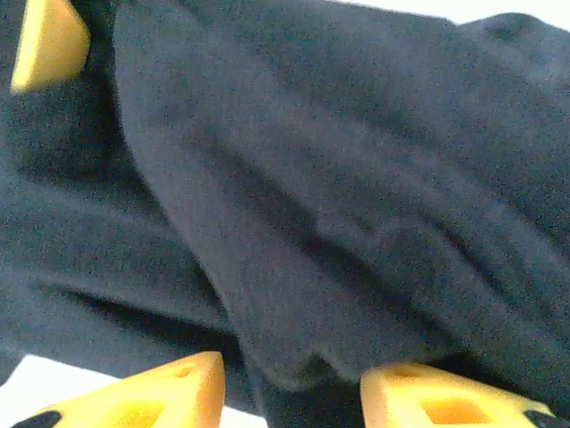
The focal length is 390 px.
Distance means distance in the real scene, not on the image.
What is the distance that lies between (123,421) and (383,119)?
8.9cm

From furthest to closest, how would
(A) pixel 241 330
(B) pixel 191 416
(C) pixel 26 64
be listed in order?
(C) pixel 26 64
(A) pixel 241 330
(B) pixel 191 416

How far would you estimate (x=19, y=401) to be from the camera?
0.164 metres

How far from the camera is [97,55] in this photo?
0.136 m

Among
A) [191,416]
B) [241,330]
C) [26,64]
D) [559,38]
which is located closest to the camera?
[191,416]

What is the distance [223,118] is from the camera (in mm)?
100

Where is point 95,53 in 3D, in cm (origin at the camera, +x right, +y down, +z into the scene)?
(-6.6, -5.6, 13.7)

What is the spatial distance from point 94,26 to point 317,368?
0.132 metres

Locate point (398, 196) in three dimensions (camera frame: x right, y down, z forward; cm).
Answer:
(2.6, -0.4, 8.8)

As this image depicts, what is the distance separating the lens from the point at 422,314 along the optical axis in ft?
0.261

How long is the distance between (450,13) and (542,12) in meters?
0.045

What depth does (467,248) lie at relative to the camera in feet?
0.272

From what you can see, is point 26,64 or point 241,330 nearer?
point 241,330

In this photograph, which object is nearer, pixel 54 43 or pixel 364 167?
pixel 364 167

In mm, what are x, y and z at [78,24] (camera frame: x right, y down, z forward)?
(-66, -61, 127)

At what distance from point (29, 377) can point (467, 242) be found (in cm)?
18.3

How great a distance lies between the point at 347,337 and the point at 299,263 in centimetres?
1.8

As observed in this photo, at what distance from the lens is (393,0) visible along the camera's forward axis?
201 mm

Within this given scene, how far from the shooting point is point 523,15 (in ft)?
0.544

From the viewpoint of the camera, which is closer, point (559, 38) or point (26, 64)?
point (26, 64)

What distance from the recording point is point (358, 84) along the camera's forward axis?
106 mm

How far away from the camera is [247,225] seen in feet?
0.292

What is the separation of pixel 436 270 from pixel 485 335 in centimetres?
1.5
